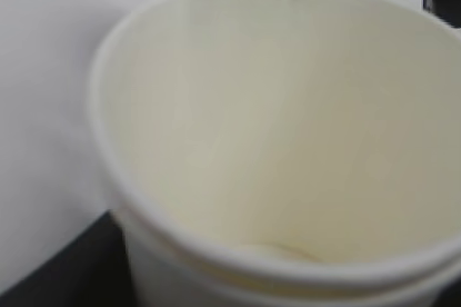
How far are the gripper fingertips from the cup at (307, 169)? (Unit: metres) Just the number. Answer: 0.021
